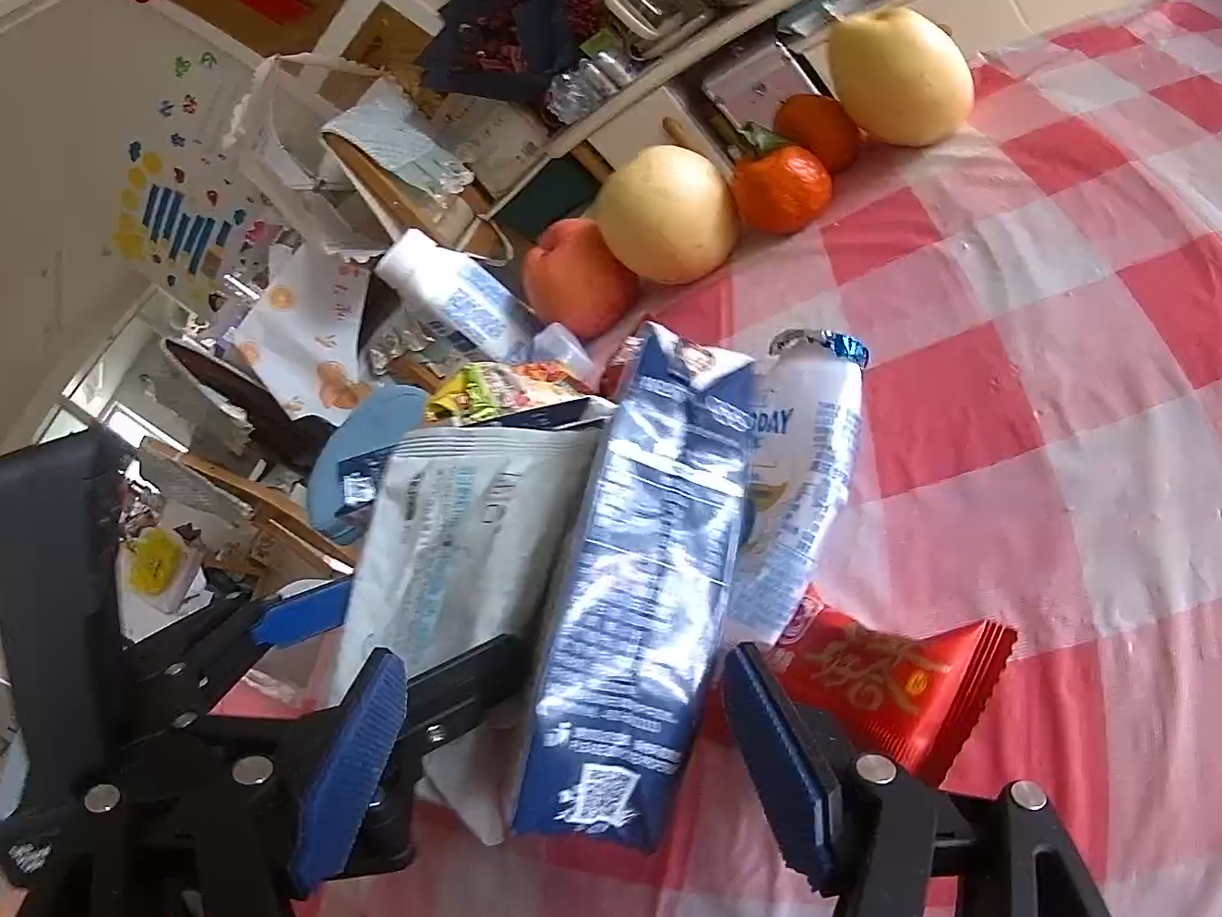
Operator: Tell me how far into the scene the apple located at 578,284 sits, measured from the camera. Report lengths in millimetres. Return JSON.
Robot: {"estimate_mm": 339}
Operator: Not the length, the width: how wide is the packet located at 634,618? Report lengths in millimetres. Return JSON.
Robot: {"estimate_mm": 44}
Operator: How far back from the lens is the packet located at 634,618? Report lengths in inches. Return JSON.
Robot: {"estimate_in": 5.5}
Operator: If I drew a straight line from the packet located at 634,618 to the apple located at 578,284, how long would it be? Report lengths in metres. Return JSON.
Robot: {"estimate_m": 0.262}
